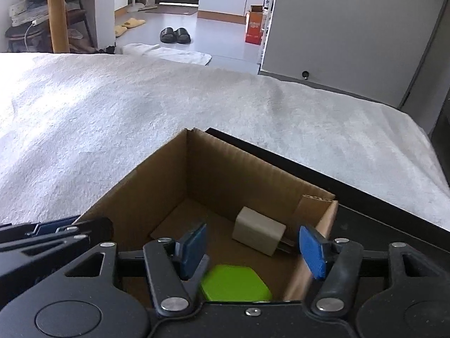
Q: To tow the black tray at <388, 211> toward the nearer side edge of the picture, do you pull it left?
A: no
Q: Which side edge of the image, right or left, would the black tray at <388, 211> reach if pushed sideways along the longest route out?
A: left
